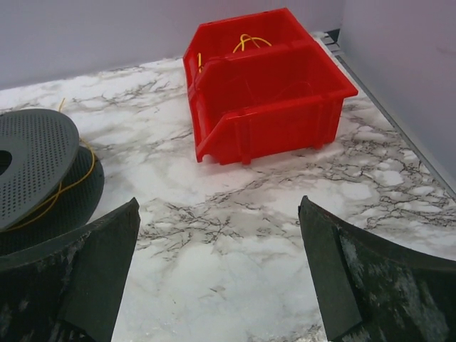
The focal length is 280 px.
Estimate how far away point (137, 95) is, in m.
0.471
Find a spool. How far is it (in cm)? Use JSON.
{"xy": [35, 153], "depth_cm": 30.1}
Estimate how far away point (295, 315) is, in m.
0.232
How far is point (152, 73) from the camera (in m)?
0.514
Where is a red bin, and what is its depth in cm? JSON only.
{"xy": [271, 92], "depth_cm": 39.6}
